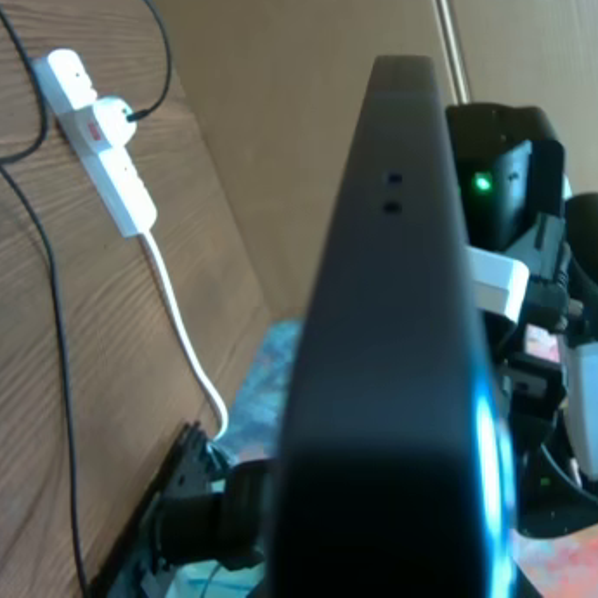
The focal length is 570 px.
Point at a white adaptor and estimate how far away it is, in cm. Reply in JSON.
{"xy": [99, 129], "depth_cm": 58.0}
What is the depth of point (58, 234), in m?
0.55
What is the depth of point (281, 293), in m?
1.07
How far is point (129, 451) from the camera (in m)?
0.58
